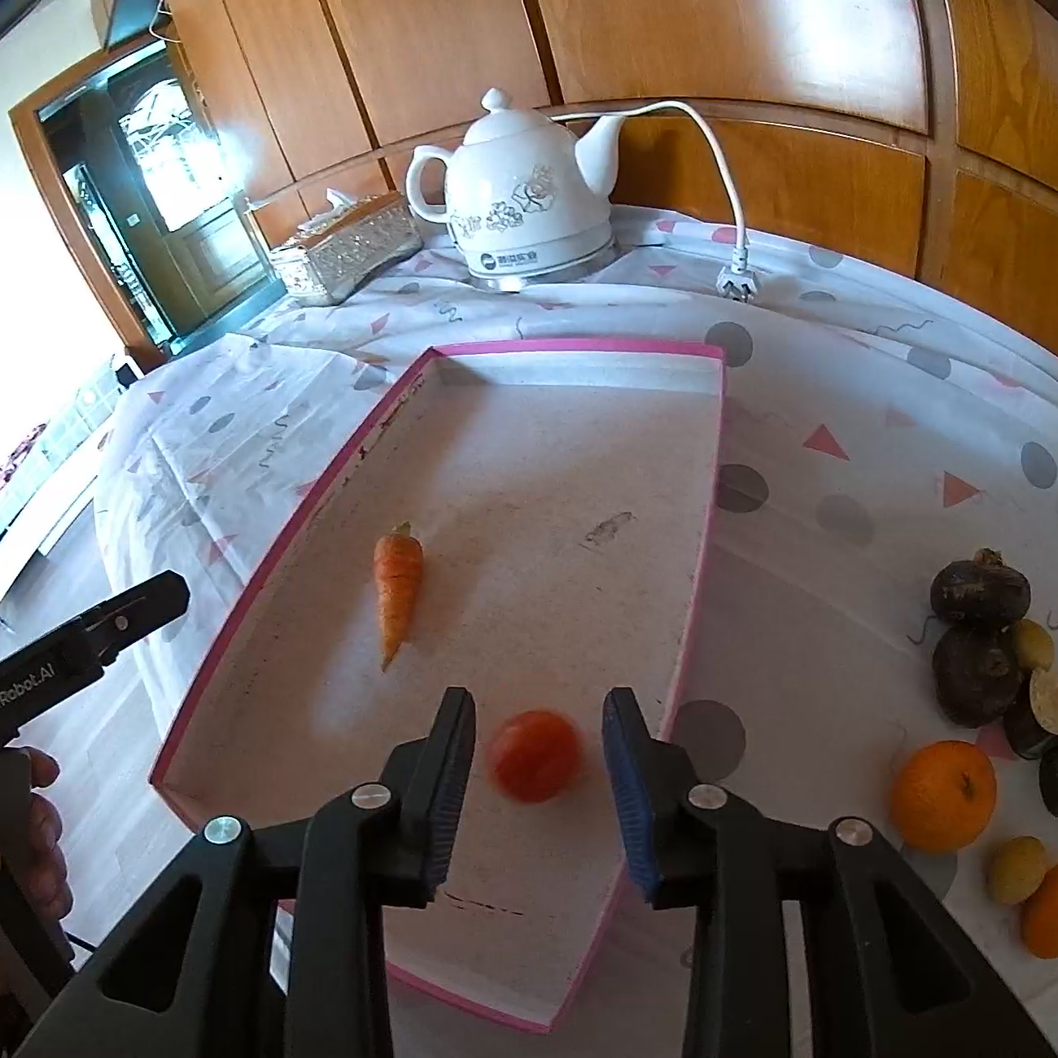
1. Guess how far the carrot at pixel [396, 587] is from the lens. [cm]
Somewhere near 20.2 cm.
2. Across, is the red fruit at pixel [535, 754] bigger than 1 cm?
yes
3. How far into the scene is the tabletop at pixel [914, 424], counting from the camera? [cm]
About 22.3 cm.
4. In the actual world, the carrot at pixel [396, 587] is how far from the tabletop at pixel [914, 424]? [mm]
Just about 294 mm.
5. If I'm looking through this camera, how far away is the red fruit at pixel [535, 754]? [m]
About 0.141 m from the camera.
